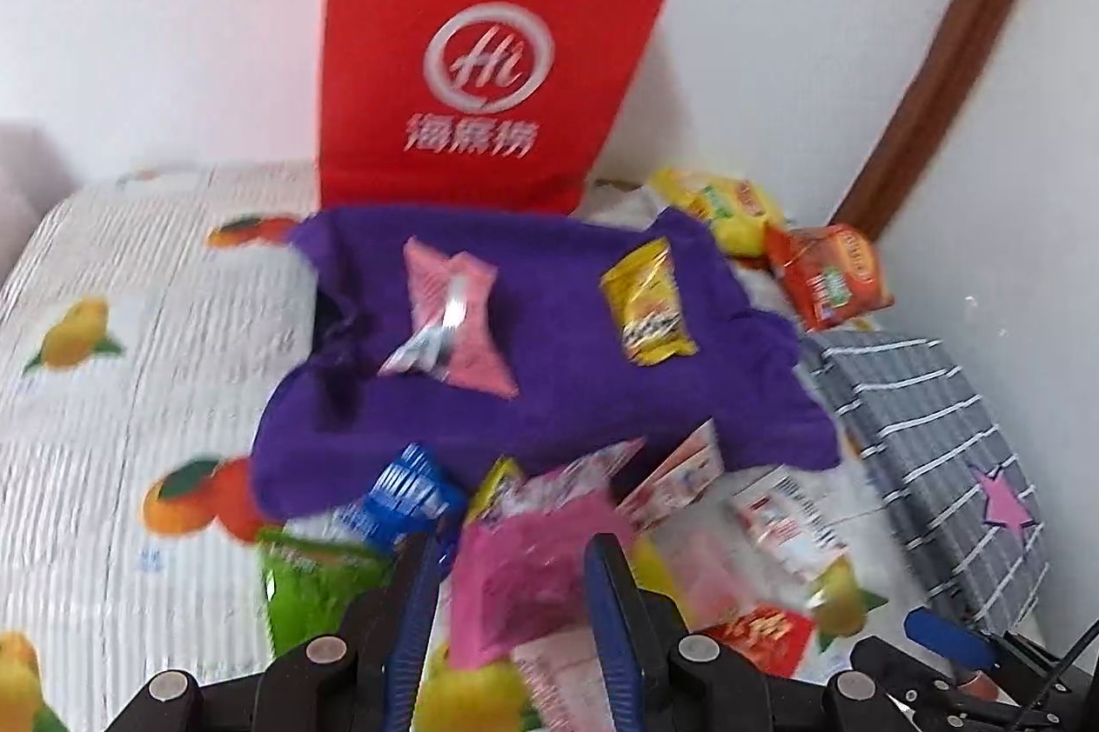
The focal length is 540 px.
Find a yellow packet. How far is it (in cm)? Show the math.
Pixel: (642, 296)
Edges: (631, 252), (661, 361)
Span in pixels = sqrt((661 - 631)^2 + (361 - 252)^2) = 113 px
True span ≈ 8.0 cm
Distance from the camera = focal length * true span / span in pixels = 540 * 8.0 / 113 = 38.2 cm
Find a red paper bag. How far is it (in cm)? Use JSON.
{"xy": [487, 26], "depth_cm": 27.8}
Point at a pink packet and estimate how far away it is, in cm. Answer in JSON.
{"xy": [560, 669], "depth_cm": 22.0}
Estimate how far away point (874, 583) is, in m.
0.297
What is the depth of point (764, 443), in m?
0.314
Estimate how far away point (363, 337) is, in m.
0.324
